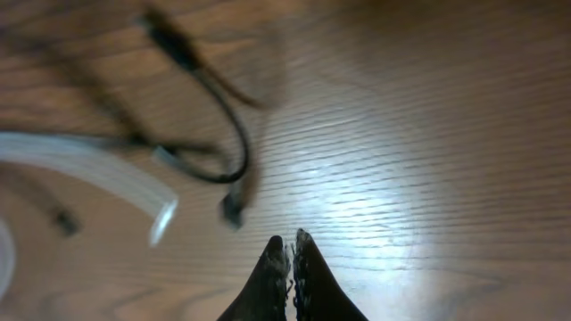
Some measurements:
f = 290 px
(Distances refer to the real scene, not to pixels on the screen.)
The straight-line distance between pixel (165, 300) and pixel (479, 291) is 26.8cm.
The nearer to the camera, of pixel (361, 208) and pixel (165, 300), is pixel (361, 208).
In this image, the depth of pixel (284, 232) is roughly 21.1cm.
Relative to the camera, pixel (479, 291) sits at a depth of 18.7cm.
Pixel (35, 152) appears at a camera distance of 24.9cm.
